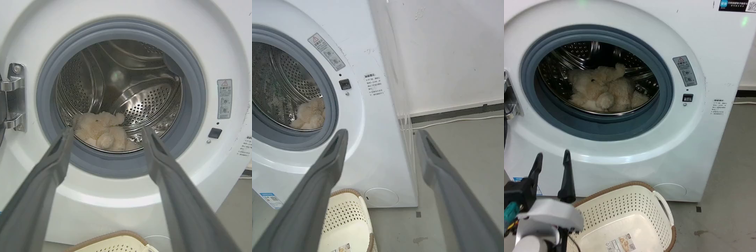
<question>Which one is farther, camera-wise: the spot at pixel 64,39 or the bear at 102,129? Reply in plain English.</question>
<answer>the bear at 102,129</answer>
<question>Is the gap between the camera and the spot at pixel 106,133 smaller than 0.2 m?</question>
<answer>no</answer>
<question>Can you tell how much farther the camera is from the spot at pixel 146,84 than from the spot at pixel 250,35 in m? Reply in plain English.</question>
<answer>I'd say 0.453 m.</answer>
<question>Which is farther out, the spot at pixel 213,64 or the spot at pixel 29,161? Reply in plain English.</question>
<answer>The spot at pixel 29,161 sits farther back.</answer>
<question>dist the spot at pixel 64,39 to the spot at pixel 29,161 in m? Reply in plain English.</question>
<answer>approx 0.285 m</answer>
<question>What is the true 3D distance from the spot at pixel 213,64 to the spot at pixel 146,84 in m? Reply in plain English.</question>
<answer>I get 0.427 m.</answer>
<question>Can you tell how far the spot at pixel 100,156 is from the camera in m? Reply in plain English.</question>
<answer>Estimated at 0.472 m.</answer>
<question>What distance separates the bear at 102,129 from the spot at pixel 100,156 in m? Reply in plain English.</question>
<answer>Best guess: 0.104 m.</answer>
